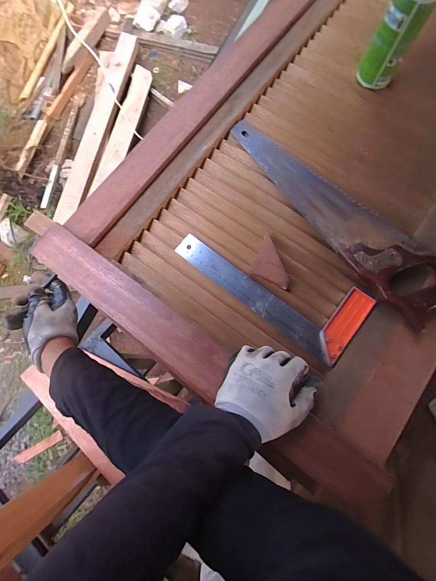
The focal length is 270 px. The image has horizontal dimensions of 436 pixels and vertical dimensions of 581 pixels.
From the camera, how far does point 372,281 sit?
387mm

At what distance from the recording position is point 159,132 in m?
0.493

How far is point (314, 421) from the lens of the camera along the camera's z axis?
35.3cm

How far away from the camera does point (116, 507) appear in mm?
236

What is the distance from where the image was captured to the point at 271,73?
1.724 feet

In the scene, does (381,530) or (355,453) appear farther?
(381,530)

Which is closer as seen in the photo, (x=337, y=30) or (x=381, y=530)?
(x=337, y=30)

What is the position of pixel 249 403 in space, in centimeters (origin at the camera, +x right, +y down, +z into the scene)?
(3.7, 13.2, 31.4)

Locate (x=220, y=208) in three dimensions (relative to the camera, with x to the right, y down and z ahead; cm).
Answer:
(0.4, -14.5, 47.5)

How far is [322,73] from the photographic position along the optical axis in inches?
21.32

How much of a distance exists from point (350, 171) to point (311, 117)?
150 millimetres

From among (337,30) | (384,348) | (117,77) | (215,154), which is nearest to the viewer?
(384,348)

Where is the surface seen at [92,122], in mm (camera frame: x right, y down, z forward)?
(-995, -1331, 2125)

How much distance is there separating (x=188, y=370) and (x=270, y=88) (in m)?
0.559

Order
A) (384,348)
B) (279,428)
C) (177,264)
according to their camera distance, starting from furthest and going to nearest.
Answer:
(177,264) → (384,348) → (279,428)

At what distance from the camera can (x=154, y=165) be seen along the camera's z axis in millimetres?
473

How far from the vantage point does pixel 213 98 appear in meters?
0.501

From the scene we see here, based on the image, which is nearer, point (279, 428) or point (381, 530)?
point (279, 428)

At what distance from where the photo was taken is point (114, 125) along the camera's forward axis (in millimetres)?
2116

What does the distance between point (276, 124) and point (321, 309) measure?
0.369 meters

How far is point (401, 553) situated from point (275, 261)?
53.21 inches

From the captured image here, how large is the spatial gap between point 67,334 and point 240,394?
27.0 centimetres

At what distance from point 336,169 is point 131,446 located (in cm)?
53.8
